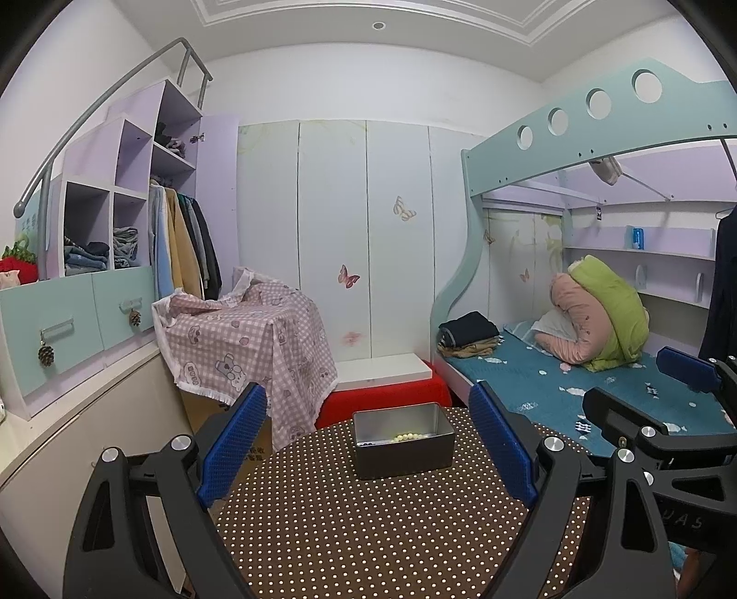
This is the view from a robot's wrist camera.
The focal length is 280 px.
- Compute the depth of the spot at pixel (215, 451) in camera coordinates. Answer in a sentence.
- From where the picture was taken, the spot at pixel (215, 451) is about 8 centimeters away.
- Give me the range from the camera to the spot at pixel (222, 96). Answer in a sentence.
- The distance from the camera to the spot at pixel (222, 96) is 126 centimeters.
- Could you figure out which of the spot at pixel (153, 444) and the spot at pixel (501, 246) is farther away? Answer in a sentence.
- Comparing how far the spot at pixel (153, 444) and the spot at pixel (501, 246) are from the camera, the farther is the spot at pixel (501, 246).
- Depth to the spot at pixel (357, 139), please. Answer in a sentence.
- From where the picture was taken, the spot at pixel (357, 139) is about 149 centimeters away.
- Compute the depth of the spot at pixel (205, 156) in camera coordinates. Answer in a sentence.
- The estimated depth of the spot at pixel (205, 156) from the camera is 126 centimeters.
